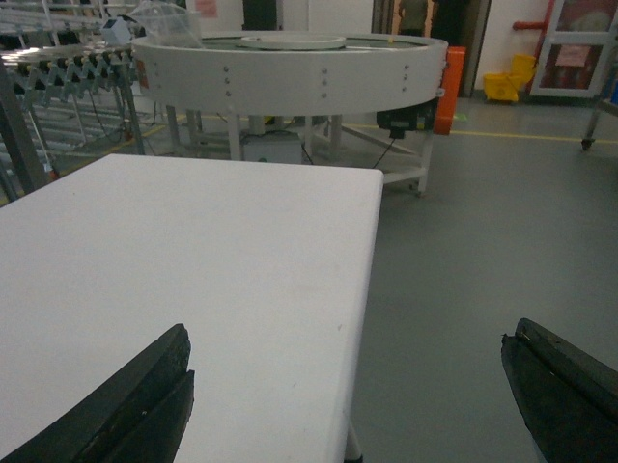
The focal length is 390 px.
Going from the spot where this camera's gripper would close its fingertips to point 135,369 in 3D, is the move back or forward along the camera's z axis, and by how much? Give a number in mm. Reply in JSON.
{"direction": "back", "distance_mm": 20}

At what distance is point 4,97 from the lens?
2.777 ft

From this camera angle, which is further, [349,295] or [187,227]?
[187,227]

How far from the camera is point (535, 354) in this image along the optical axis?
0.300 feet

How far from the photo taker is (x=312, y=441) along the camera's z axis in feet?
0.807

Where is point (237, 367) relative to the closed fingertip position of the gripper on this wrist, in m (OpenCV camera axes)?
(-0.072, 0.074, 0.199)

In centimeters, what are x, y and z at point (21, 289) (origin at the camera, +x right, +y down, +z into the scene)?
(-29.5, 4.8, 38.4)

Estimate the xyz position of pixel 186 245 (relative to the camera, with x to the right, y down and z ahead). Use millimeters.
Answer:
(-155, 4, 455)

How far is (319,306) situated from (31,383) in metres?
0.230

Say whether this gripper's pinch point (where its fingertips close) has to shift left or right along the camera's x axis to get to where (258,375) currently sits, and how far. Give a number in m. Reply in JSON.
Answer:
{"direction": "left", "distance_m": 0.054}

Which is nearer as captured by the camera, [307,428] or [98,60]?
[307,428]

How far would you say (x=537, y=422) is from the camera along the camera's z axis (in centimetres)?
9.2

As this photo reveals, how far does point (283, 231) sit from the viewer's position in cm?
48.0

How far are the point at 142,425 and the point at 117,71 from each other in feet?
8.518

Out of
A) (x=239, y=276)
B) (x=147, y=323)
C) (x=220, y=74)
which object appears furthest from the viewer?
(x=220, y=74)

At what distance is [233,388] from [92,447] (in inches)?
9.12

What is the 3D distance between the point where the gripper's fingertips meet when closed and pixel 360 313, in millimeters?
263

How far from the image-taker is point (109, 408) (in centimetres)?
7.0

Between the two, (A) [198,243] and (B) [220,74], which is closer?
(A) [198,243]

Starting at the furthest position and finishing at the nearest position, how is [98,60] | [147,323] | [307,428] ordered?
1. [98,60]
2. [147,323]
3. [307,428]

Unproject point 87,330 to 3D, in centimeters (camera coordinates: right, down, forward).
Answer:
(-20.0, 7.6, 33.4)

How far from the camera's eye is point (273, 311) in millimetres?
356

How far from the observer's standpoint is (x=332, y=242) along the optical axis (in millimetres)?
458

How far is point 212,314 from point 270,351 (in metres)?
0.072

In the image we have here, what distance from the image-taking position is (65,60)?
1866mm

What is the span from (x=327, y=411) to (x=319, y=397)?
0.012 meters

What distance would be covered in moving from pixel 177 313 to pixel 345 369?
0.533 feet
